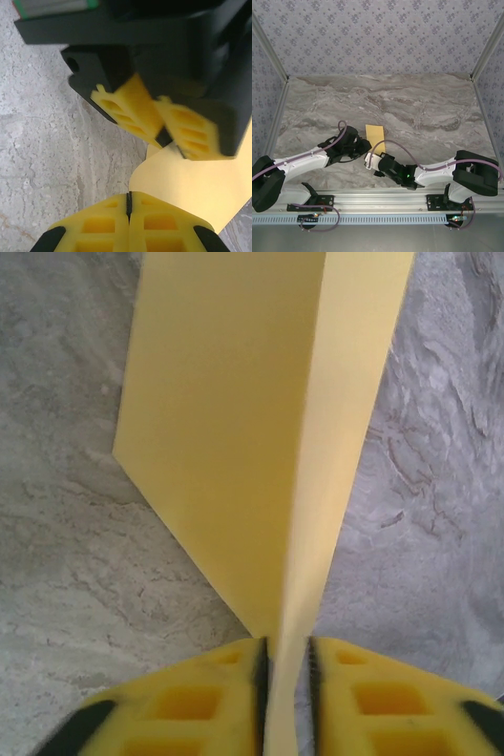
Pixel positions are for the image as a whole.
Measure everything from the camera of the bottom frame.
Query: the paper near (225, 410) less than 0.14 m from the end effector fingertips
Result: yes
